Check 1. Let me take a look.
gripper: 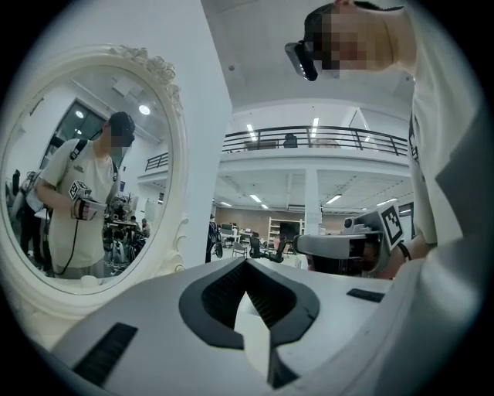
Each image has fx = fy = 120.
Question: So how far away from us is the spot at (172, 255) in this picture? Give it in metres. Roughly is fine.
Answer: 0.3

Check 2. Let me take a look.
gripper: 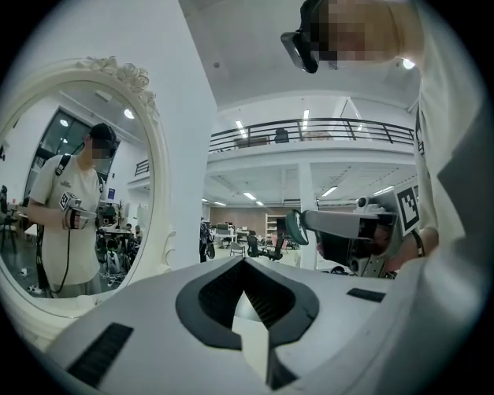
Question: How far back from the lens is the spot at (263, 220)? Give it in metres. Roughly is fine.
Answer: 5.4

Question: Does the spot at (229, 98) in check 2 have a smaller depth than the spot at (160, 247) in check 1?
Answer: nope

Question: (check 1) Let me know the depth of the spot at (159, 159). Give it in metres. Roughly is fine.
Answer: 4.1

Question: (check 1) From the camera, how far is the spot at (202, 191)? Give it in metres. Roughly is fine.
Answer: 0.5

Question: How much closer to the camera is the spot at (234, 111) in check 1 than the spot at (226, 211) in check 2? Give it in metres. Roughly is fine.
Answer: 2.1

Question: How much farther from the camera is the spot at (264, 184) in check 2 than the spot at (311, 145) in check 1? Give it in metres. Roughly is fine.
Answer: 1.4

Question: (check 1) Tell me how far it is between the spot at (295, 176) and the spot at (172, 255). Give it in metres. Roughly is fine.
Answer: 3.1

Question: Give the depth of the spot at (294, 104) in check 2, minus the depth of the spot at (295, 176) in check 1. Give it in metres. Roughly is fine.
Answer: 0.6

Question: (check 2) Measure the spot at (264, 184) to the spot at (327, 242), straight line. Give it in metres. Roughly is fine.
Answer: 3.8

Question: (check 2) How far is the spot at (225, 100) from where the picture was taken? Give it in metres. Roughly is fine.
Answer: 3.3

